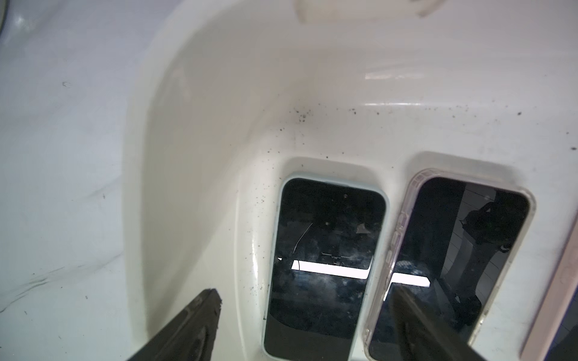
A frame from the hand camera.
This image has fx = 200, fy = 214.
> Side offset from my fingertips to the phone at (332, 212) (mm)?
right: 25 mm
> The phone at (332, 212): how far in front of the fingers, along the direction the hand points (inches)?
2.2 in
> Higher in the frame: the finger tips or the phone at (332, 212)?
the phone at (332, 212)
